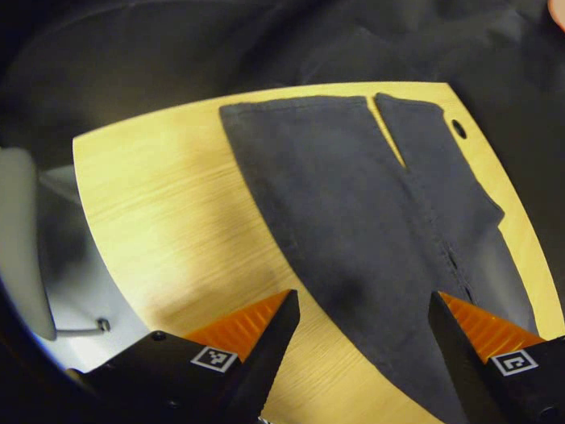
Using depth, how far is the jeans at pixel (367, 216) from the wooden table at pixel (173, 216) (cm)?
My estimate is 20.6 cm.

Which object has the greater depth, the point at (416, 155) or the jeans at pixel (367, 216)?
It would be the point at (416, 155).

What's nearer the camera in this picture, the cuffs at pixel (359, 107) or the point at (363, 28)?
The cuffs at pixel (359, 107) is nearer the lens.

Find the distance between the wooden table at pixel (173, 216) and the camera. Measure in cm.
Depth: 20.8 cm.

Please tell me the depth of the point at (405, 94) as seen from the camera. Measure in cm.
It's 41.7 cm away.

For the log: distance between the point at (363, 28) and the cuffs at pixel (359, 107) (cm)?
My estimate is 51.9 cm.

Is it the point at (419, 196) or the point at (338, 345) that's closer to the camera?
The point at (338, 345) is closer.

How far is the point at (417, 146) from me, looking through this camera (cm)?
Looks like 36.8 cm.

